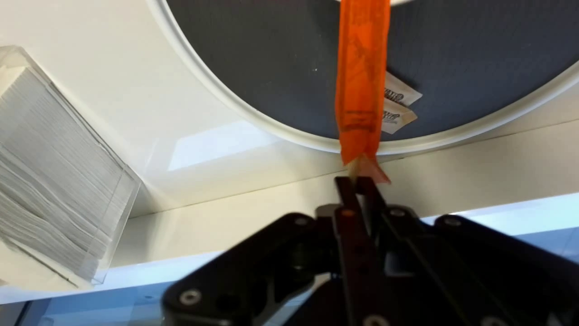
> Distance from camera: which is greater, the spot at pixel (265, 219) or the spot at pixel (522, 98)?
the spot at pixel (265, 219)
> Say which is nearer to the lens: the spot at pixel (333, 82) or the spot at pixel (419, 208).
the spot at pixel (333, 82)
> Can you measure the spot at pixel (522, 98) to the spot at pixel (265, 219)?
roughly 37.5 centimetres
